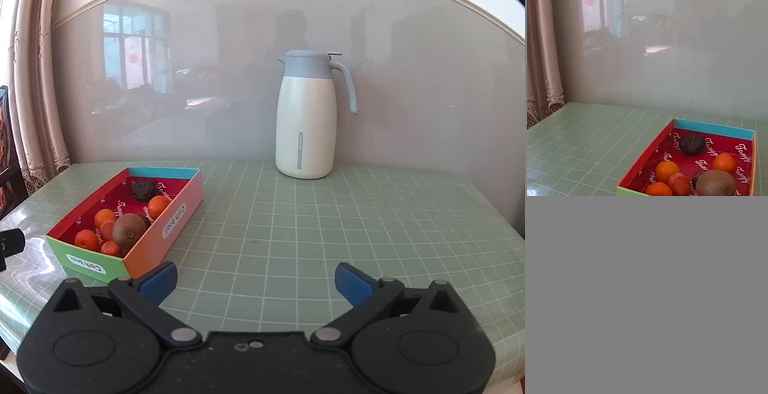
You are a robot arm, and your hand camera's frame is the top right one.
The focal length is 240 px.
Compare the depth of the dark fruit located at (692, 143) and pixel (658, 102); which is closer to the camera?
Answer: dark fruit located at (692, 143)
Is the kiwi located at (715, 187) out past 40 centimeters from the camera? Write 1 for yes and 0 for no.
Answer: 0
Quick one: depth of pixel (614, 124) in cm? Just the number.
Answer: 59.5
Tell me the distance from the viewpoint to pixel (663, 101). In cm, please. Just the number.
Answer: 71.2
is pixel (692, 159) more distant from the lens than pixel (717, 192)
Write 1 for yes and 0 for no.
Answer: 1
